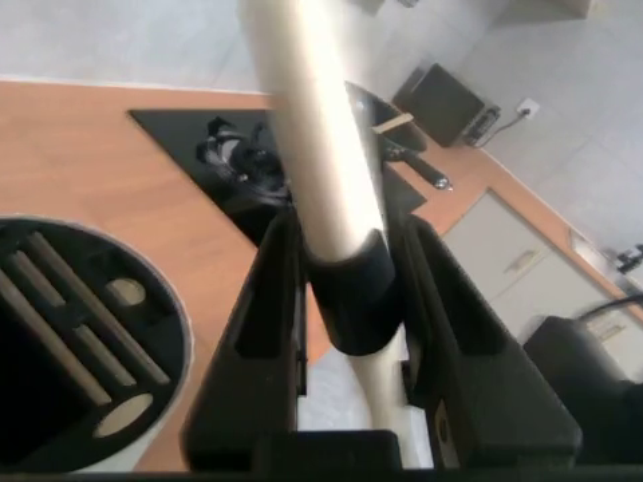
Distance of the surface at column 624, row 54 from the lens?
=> about 164.8 cm
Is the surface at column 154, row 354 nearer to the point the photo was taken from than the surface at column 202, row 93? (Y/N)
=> Y
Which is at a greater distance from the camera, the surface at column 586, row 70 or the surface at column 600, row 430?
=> the surface at column 586, row 70
